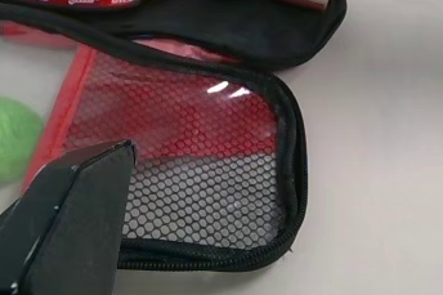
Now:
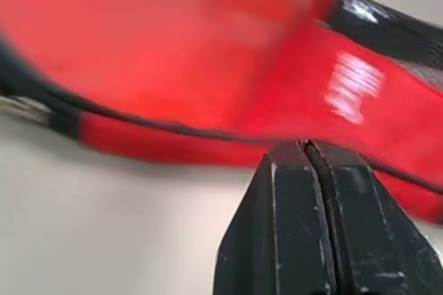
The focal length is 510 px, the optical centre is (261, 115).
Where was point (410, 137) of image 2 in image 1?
out of view
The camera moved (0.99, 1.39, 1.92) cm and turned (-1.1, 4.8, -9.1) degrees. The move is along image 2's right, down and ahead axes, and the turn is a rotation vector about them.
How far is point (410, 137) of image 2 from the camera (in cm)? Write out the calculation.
In image 1: out of view, so can't triangulate
Estimated depth ≈ 21.8 cm
